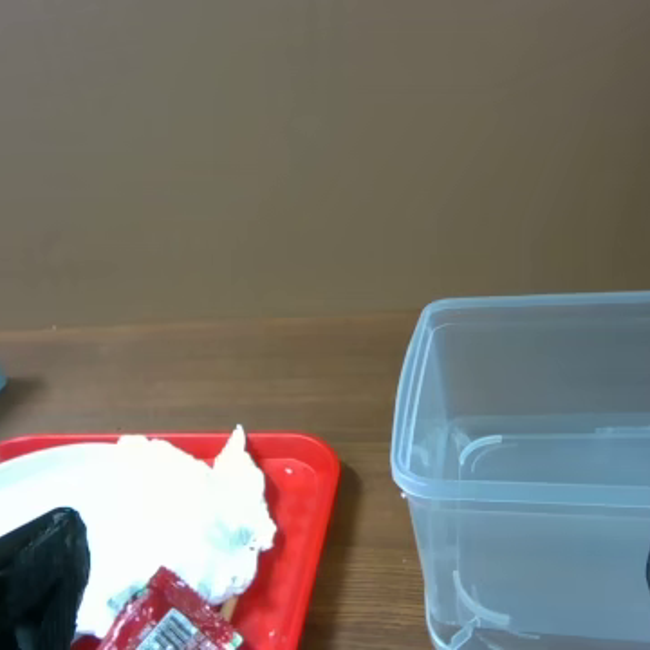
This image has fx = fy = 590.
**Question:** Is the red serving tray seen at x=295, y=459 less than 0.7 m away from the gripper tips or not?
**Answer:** Yes

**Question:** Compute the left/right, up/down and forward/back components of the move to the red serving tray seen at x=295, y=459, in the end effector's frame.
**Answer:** Left by 0.053 m, then down by 0.187 m, then forward by 0.262 m

